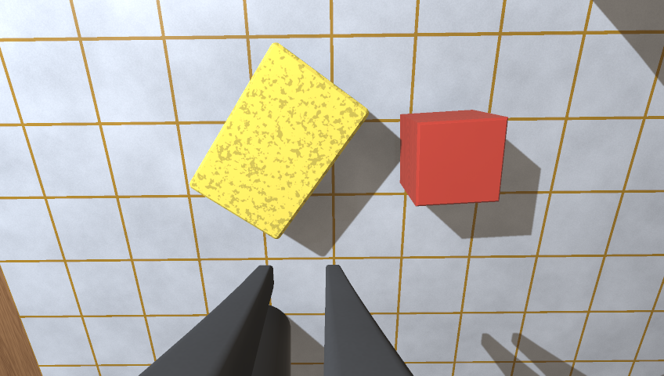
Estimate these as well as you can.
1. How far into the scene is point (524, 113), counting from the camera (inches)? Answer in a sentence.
The depth of point (524, 113) is 8.9 inches.
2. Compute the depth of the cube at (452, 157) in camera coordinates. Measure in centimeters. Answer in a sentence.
The cube at (452, 157) appears at a camera distance of 18.5 centimeters.
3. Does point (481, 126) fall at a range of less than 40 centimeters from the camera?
Yes.
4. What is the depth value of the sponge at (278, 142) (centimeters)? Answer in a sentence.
Relative to the camera, the sponge at (278, 142) sits at a depth of 19.8 centimeters.
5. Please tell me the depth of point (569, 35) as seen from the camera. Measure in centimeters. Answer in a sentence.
From where the picture was taken, point (569, 35) is about 21.1 centimeters away.
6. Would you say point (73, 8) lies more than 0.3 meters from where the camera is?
No.
